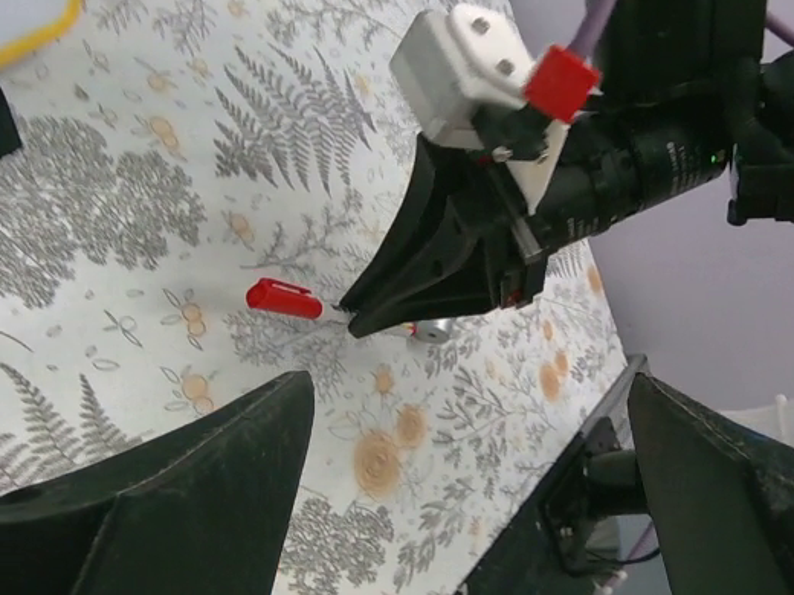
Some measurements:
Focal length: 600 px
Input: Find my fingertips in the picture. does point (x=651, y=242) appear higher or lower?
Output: higher
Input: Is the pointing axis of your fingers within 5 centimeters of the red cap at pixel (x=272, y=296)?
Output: no
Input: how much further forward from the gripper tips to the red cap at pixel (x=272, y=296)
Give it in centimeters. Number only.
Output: 9.1
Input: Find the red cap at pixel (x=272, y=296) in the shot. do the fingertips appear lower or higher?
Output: lower
